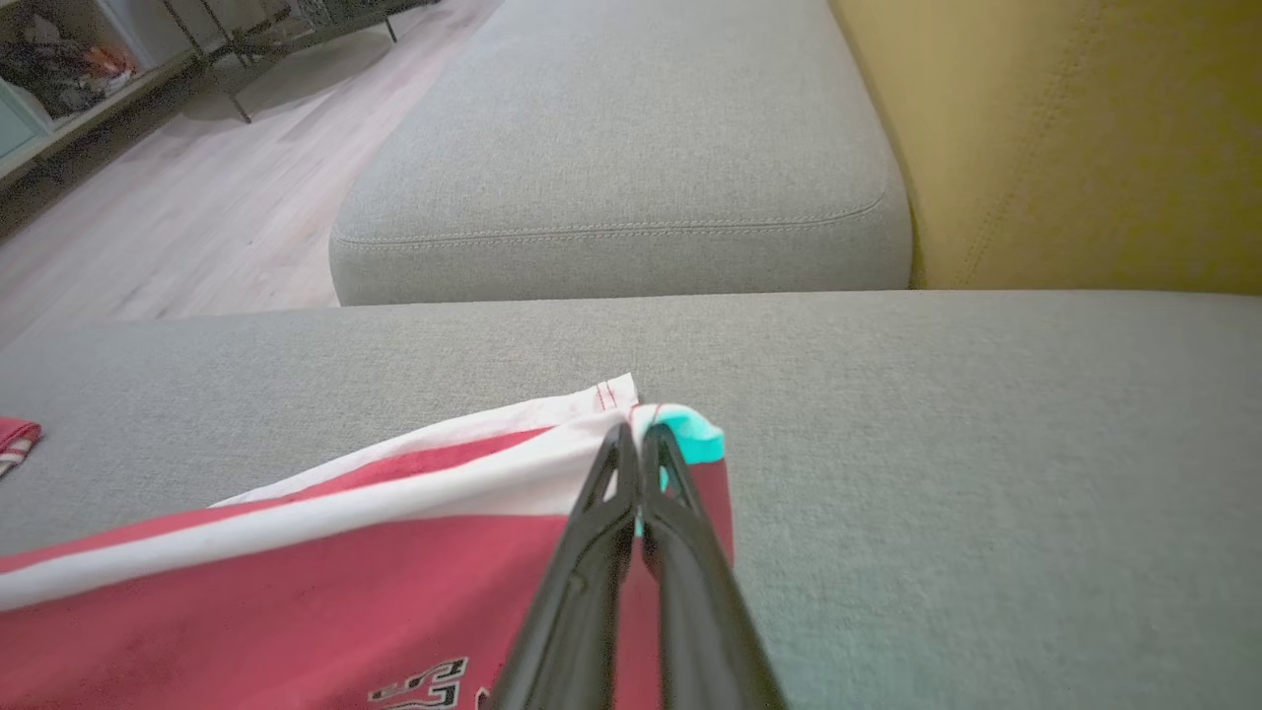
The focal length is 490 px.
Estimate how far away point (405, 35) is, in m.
2.061
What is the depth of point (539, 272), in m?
0.428
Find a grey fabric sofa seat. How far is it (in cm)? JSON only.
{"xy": [637, 154], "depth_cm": 42.2}
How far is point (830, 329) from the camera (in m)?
0.246
